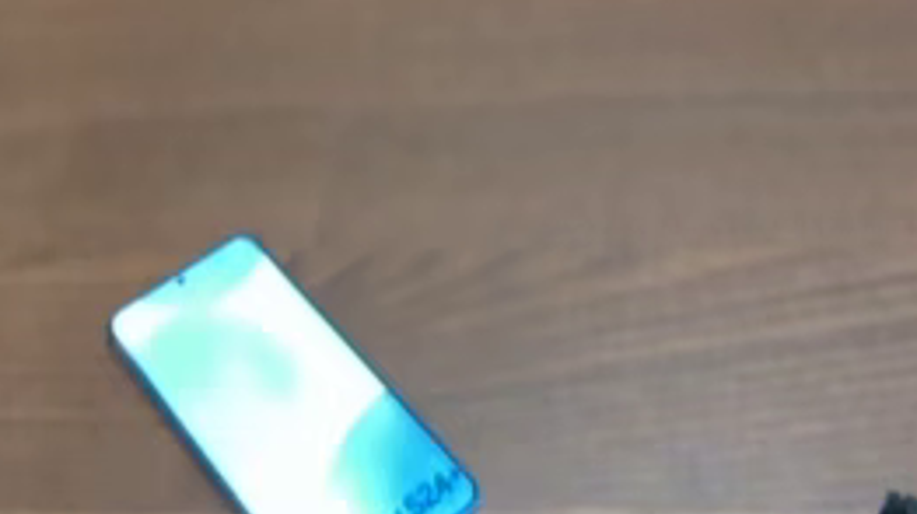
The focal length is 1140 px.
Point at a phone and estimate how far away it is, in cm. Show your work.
Pixel: (355, 491)
Edge pixels: (216, 478), (364, 360)
Span in the image = √((364 - 216)² + (478 - 360)²) = 189 px
True span ≈ 7.4 cm
Depth = focal length × true span / span in the image = 1140 × 7.4 / 189 = 44.6 cm
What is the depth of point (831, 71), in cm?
55.2
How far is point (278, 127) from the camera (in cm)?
55.0
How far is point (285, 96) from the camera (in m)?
0.563
